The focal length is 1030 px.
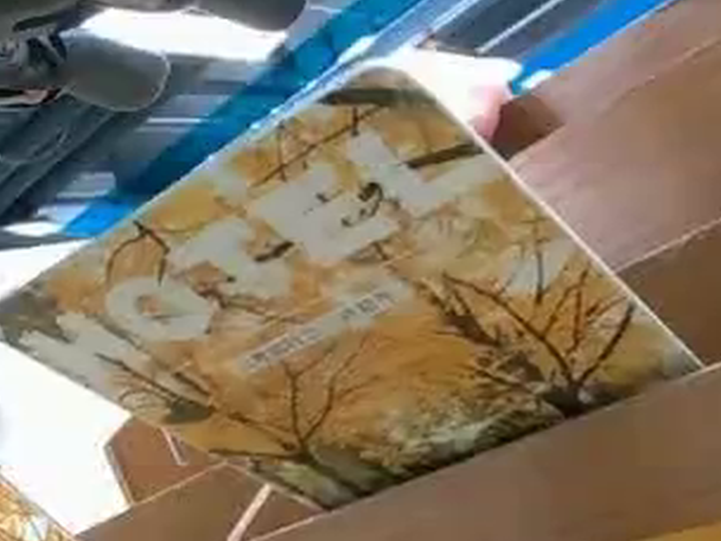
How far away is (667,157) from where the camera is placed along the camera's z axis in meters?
0.220

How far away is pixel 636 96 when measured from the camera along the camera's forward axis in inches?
8.75

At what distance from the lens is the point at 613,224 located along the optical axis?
0.227m

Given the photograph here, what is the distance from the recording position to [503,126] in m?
0.265

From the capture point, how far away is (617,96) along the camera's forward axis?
24.5cm
